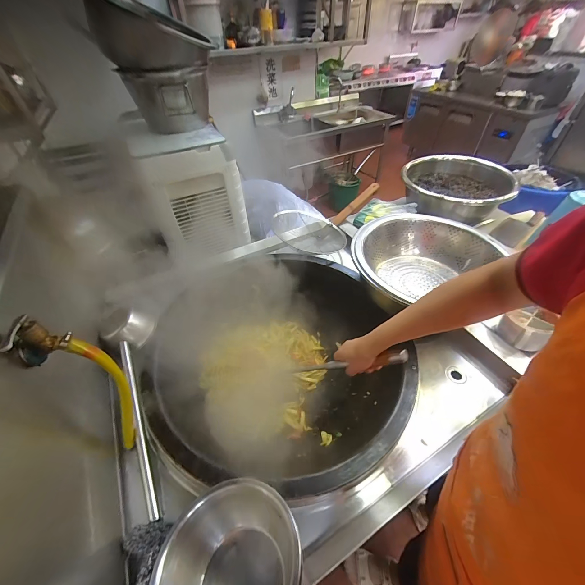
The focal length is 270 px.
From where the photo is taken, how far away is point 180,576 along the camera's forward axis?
1.318ft

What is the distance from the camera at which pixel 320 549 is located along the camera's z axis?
51.3 cm

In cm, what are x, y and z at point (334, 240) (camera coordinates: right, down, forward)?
(17.6, -21.6, 112.1)

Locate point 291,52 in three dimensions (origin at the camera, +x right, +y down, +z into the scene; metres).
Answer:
(-0.007, -1.528, 1.704)

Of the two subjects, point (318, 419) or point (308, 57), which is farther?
point (308, 57)

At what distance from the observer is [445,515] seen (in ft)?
1.290

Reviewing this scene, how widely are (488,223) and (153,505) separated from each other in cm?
148.3

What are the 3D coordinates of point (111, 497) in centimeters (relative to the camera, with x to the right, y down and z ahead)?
(-35.7, 40.3, 52.8)

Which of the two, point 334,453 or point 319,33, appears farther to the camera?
point 319,33

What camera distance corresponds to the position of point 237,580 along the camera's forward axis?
0.482 metres

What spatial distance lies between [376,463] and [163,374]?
1.792ft

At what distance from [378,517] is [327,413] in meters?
0.307

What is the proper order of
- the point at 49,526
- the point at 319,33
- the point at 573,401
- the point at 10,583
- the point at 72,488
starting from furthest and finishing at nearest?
the point at 319,33 → the point at 72,488 → the point at 49,526 → the point at 10,583 → the point at 573,401

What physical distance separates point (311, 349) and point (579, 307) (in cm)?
83.6

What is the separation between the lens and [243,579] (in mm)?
486

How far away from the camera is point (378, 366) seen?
21.80 inches

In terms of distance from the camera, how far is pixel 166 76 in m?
0.865

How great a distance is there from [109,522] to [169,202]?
0.958 metres

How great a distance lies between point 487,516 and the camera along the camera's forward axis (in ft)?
0.927

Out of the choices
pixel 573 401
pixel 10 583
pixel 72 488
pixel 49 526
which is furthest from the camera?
pixel 72 488

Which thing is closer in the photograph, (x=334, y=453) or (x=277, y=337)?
(x=334, y=453)

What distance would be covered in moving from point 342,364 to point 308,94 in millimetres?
2510

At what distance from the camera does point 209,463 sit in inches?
22.15
